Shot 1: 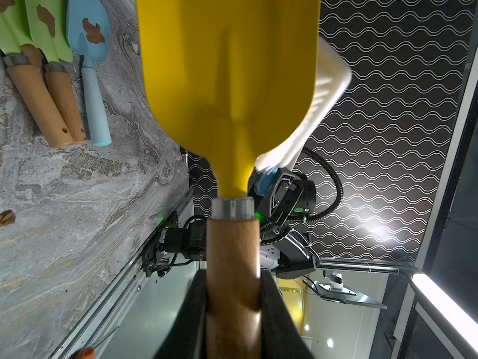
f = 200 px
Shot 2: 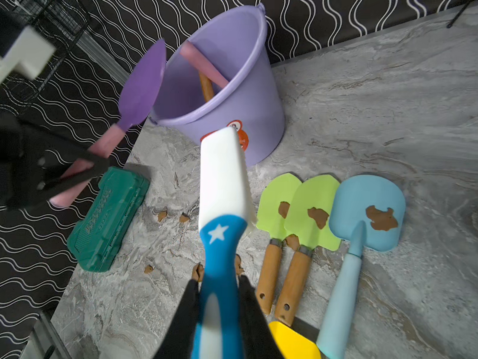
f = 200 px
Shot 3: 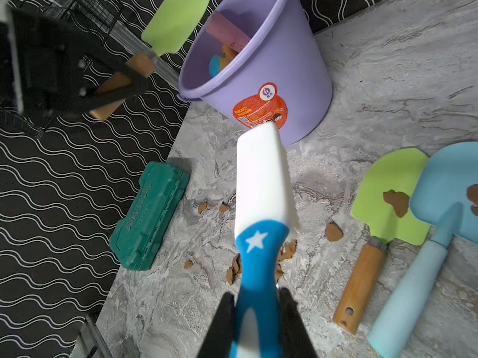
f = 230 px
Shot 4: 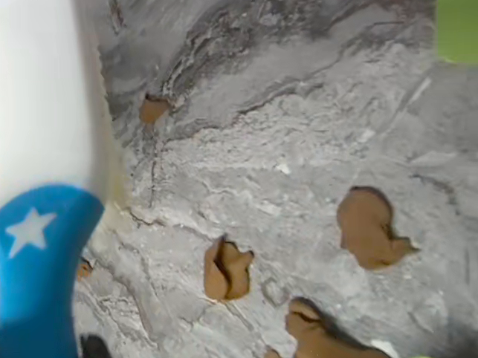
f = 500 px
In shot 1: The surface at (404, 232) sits 83.1cm from the camera.
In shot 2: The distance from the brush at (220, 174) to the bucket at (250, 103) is 17.1cm.
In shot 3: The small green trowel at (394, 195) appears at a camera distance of 24.0cm.
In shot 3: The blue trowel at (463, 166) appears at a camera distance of 20.2cm.
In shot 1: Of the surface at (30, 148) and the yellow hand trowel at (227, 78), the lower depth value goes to the yellow hand trowel at (227, 78).
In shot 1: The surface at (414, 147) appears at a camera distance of 72.0cm.
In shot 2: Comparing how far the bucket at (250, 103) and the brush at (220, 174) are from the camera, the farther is the bucket.
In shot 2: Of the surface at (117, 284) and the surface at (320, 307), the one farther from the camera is the surface at (117, 284).
